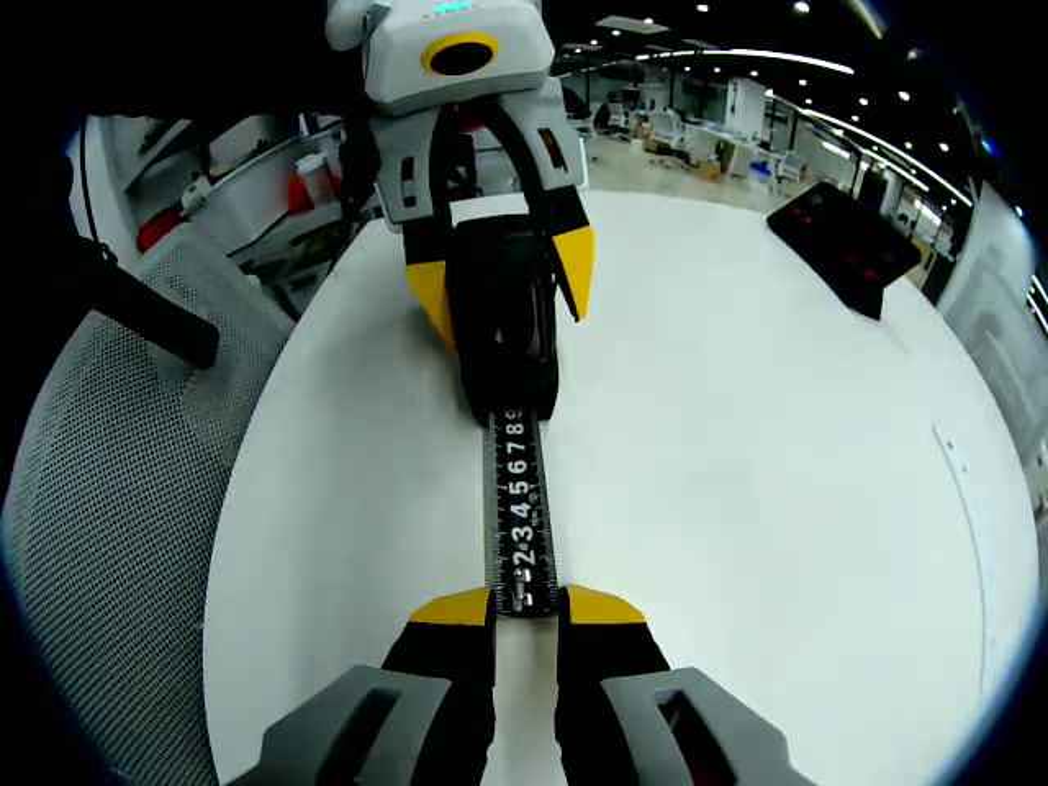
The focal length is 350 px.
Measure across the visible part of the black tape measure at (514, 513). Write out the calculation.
True size ≈ 2.3 cm
Opposite edges: (490, 514), (547, 512)
Size in the image = √((547 − 490)² + (514 − 512)²) = 57 px
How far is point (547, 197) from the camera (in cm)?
14.2
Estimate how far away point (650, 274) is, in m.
0.25
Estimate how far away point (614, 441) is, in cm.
16.6
